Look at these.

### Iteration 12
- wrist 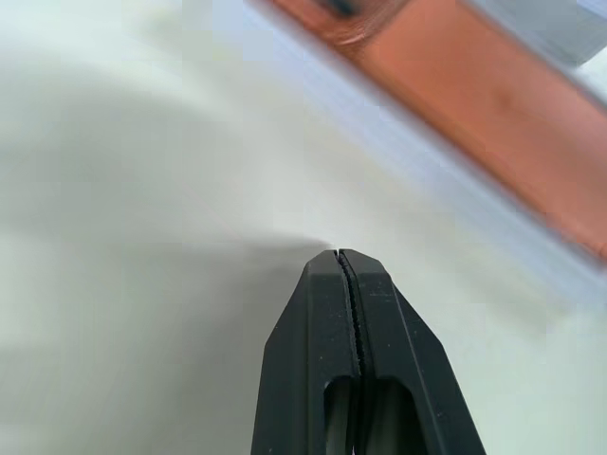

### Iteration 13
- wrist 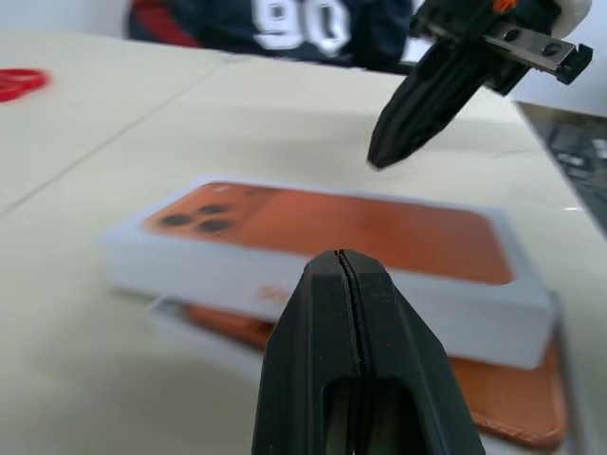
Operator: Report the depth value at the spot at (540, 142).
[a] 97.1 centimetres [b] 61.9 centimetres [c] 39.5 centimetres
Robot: c
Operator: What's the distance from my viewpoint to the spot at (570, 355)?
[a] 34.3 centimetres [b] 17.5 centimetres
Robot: b
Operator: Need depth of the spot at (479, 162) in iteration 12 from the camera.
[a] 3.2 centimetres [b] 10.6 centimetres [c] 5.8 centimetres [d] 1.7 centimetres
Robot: b
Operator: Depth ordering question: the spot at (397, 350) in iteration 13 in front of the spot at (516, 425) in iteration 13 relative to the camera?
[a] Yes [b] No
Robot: a
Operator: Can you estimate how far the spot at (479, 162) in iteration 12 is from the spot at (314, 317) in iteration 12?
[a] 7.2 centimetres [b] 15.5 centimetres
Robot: a
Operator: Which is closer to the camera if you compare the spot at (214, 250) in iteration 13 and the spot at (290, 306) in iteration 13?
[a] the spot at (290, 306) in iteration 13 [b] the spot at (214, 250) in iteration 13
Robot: a
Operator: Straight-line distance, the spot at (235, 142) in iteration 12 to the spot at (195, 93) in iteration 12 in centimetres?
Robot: 1.9 centimetres
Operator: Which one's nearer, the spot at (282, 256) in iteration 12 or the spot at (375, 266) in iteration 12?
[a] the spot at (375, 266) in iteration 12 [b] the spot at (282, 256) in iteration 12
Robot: a
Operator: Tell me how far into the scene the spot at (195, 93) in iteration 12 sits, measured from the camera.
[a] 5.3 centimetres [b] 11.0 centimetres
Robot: b
